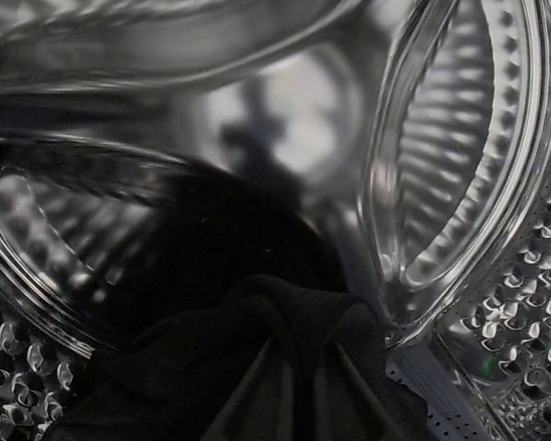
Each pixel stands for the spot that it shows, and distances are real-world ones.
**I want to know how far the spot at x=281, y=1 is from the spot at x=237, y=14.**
0.9 inches

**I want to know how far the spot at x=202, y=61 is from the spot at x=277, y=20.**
1.6 inches

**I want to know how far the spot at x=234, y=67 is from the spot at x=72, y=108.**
3.6 inches

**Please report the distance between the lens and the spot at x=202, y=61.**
4.8 inches

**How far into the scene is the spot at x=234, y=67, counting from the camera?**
4.9 inches

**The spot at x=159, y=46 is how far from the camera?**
4.7 inches

